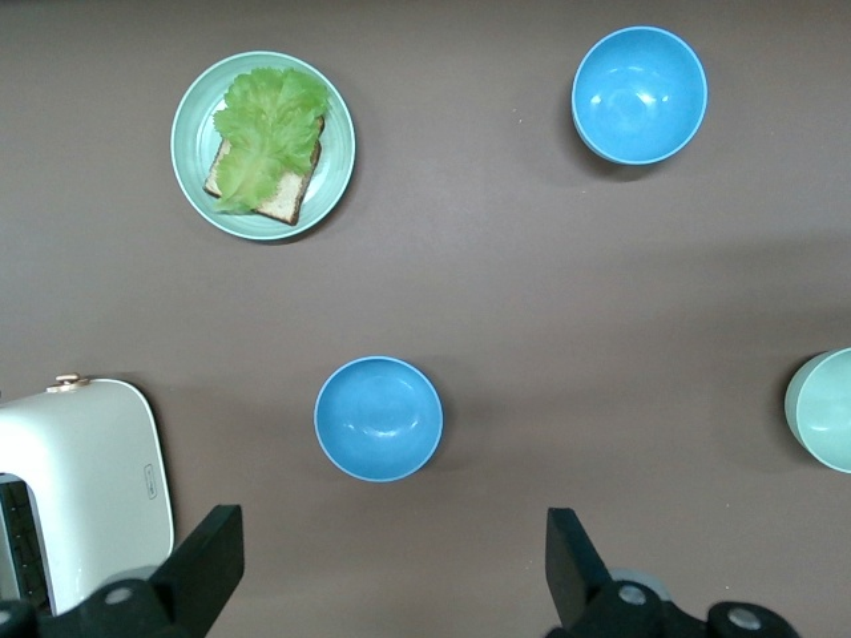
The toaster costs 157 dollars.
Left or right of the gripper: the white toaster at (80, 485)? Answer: left
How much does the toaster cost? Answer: 157 dollars
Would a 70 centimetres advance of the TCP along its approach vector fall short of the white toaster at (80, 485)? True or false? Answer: False
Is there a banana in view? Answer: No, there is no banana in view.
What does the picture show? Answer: A top-down view of a plate with lettuce on bread, three bowls, part of a white toaster, and black gripper fingers at the bottom edge.
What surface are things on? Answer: A plain grayish-brown surface
